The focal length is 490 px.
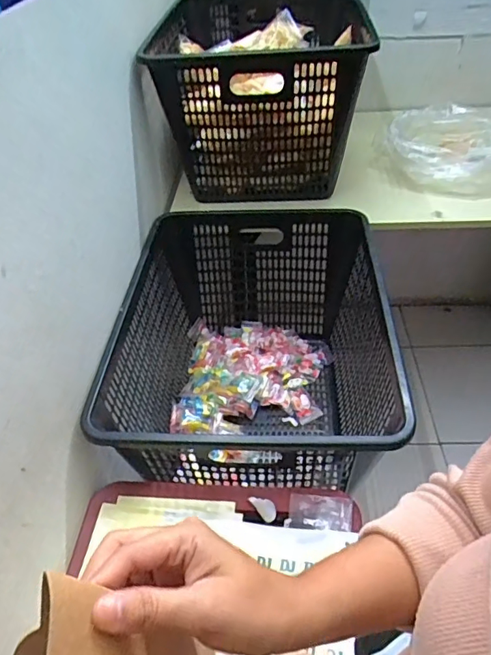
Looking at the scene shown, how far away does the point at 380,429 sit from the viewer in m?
0.70

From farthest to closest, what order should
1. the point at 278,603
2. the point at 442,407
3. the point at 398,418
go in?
1. the point at 442,407
2. the point at 398,418
3. the point at 278,603

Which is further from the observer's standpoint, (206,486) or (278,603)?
(206,486)

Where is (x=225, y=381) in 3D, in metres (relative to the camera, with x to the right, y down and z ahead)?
(-0.042, 0.115, 1.036)

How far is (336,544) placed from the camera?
62.8 centimetres

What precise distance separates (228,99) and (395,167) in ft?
1.40

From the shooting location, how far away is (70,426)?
2.103 ft

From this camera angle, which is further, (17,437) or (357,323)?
(357,323)

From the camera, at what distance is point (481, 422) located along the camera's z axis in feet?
6.73

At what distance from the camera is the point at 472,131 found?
1181 millimetres

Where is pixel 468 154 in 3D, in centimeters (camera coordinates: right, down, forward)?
(50.3, -39.0, 110.7)

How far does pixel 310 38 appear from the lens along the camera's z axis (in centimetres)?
95.9

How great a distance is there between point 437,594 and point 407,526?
0.06 m

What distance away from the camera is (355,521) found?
0.65 m

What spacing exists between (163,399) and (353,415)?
36.0cm

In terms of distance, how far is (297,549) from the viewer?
24.76 inches

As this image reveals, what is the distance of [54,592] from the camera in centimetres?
20.2

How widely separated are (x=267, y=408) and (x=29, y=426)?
0.57 meters

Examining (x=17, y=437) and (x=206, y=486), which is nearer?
(x=17, y=437)

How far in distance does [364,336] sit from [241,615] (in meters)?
0.70

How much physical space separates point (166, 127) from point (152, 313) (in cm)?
37.3

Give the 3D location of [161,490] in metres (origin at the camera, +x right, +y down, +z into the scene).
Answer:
(-0.120, 0.233, 0.701)

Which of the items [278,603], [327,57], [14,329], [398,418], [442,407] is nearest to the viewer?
[278,603]
